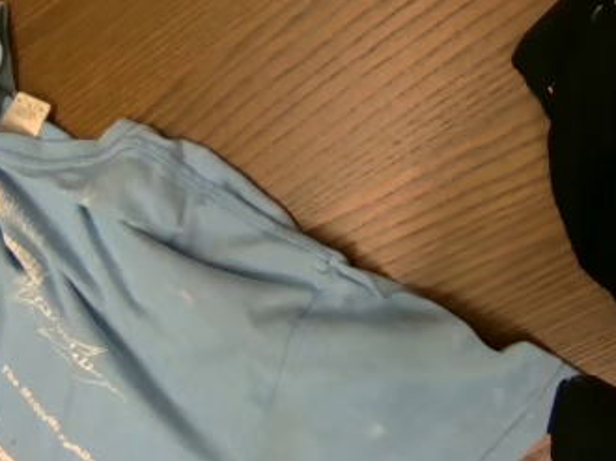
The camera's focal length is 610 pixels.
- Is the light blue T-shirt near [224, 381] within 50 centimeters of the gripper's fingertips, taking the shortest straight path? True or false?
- True.
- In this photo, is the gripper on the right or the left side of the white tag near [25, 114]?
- Right.
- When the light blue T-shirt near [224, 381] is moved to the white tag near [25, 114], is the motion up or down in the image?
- Up.
